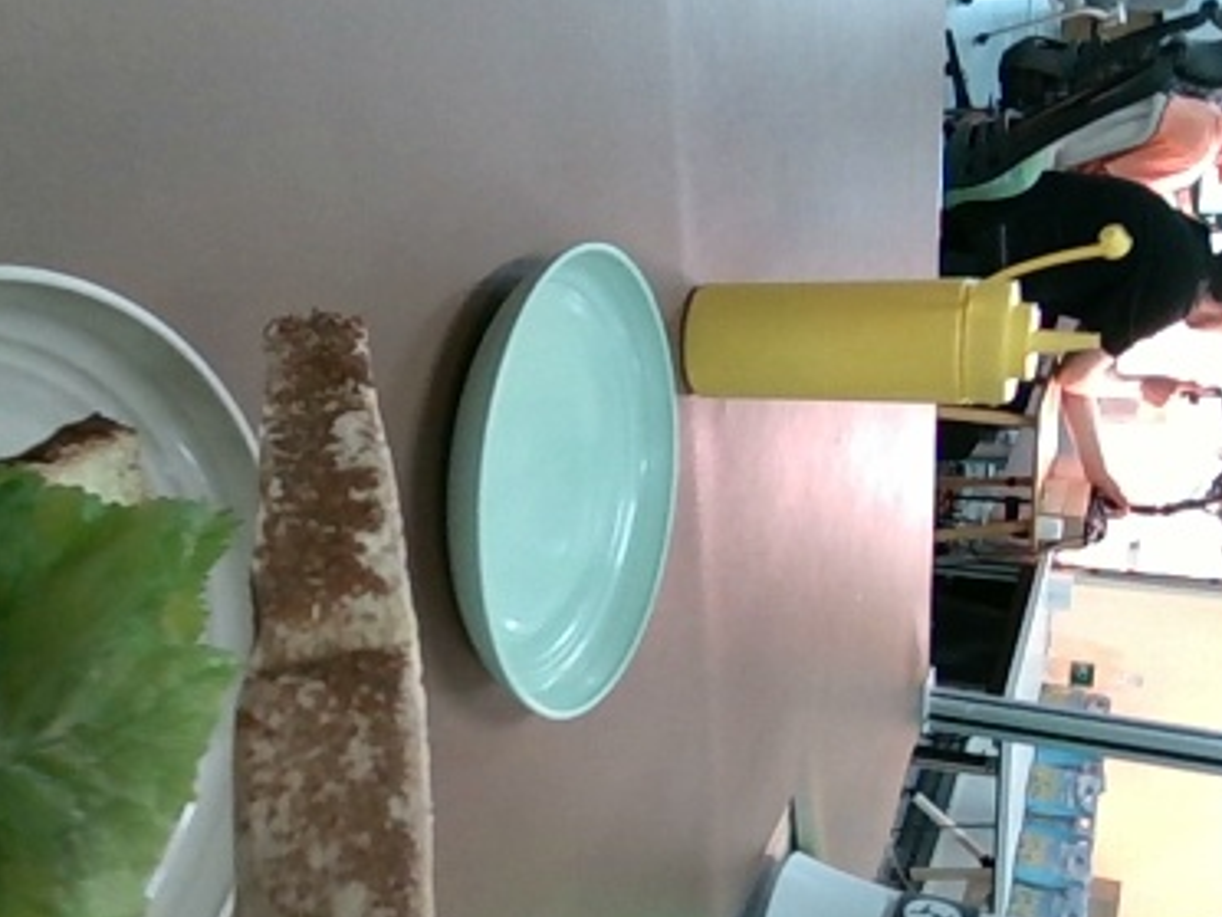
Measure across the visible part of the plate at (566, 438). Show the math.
Real size: about 20.0 cm
Edges: (545, 714), (579, 248)
Size in pixels = sqrt((579 - 545)^2 + (714 - 248)^2) = 467 px
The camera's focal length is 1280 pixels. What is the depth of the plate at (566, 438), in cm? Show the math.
Distance from the camera = focal length * real size / size in pixels = 1280 * 20.0 / 467 = 54.8 cm
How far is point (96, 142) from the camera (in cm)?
32.9
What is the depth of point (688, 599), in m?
0.767
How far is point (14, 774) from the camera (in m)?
0.240
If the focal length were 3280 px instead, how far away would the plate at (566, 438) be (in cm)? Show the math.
Distance from the camera = focal length * real size / size in pixels = 3280 * 20.0 / 467 = 140.5 cm
